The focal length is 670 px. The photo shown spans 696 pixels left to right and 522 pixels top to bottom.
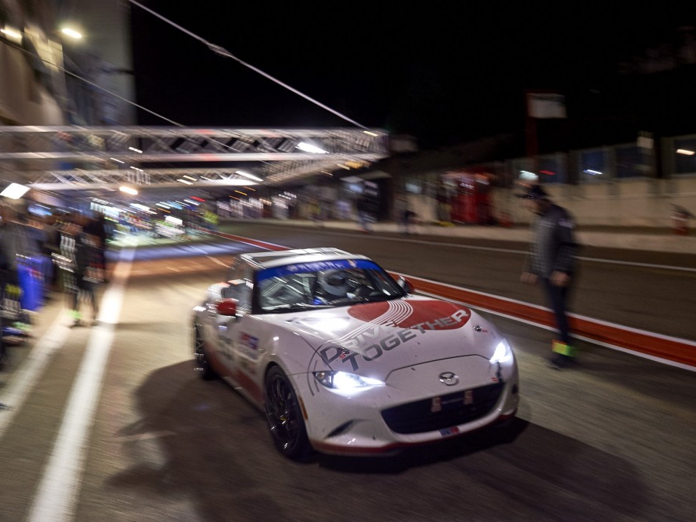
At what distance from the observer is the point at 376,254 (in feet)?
77.5

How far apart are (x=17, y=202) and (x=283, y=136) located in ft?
34.3

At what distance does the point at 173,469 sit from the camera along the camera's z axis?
4815 millimetres

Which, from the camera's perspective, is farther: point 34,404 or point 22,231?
point 22,231

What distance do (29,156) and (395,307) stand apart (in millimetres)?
21238

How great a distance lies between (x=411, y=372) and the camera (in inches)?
176

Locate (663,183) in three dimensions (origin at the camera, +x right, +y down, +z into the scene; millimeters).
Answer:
(10895, -2676, 23231)

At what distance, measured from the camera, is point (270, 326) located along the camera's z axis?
534cm

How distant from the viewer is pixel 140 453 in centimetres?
521

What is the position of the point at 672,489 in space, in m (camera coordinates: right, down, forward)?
(1.92, 1.35, 3.98)

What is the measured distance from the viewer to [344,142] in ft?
87.5

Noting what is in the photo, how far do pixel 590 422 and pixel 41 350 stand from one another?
791 centimetres

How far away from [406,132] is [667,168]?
20255 millimetres

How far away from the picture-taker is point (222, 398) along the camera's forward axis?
21.6 feet

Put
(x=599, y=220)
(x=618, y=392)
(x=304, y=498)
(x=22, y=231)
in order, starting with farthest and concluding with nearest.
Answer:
(x=599, y=220) > (x=22, y=231) > (x=618, y=392) > (x=304, y=498)

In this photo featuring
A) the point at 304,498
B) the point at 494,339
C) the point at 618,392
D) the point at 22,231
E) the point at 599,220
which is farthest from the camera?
the point at 599,220

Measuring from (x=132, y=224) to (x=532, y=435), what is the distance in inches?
2567

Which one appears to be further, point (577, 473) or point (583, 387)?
point (583, 387)

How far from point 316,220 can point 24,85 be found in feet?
98.2

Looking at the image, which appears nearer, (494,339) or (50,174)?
(494,339)

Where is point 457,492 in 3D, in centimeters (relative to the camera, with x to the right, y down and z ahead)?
(66, 141, 407)

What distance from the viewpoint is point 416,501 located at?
13.1 feet

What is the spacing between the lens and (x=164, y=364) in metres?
8.24
